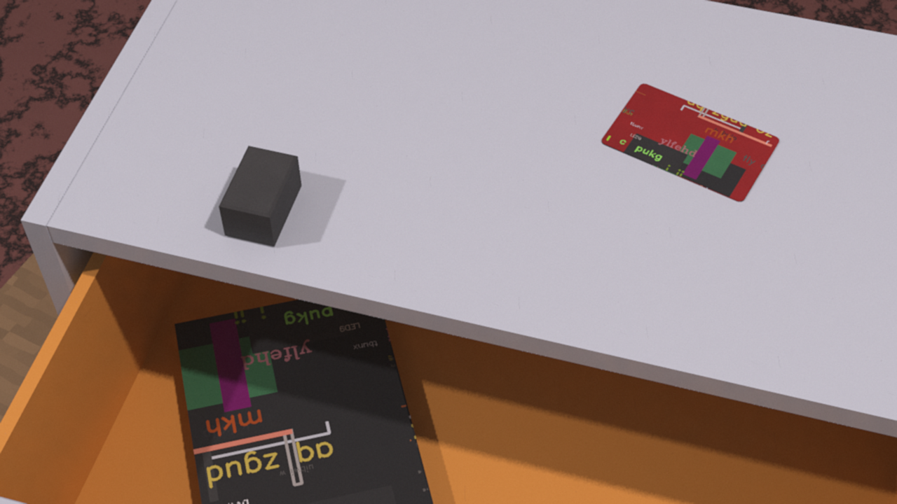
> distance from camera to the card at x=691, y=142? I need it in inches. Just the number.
30.6
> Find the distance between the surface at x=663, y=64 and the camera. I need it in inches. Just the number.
32.1
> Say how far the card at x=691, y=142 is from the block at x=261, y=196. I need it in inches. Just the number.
9.5
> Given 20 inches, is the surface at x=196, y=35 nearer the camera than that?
no
